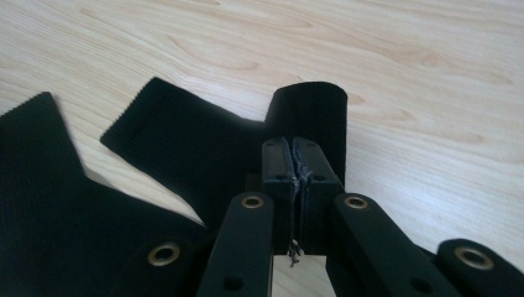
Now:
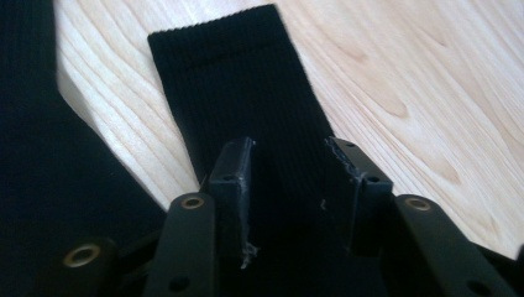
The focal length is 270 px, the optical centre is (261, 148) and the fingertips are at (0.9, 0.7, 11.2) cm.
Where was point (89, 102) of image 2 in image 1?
[103, 176]
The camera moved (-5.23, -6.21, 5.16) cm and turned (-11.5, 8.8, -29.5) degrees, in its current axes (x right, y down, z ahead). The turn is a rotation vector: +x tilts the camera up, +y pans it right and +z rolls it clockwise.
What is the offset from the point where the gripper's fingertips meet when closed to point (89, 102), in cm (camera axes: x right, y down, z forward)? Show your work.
Same point in image 1: (103, 176)
Lens distortion: small
Without the rotation = (103, 176) rotated by (11.5, -8.8, 29.5) degrees = (59, 19)
Parallax in y = 19 - 102 = -83 px
Pixels from centre = 19 - 148 = -129 px
Depth = (focal length * move down - pixels from centre * move ahead) / parallax = (270 * (-6.21) - (-129) * 5.16) / (-83) = (-1676.7 - (-665.64)) / (-83) = -1011.06 / (-83) = 12.2 cm
Right of the camera = (x - centre x) * depth / focal length = (89 - 261) * 12.2 / 270 = -7.8 cm
Down from the camera = (y - centre y) * depth / focal length = (102 - 148) * 12.2 / 270 = -2.1 cm
Offset = (right, down, depth) - fingertips = (-7.8, -2.1, 12.2) - (0.9, 0.7, 11.2) = (-8.7, -2.8, 1.0) cm
Would closing now pinch that exact spot? no
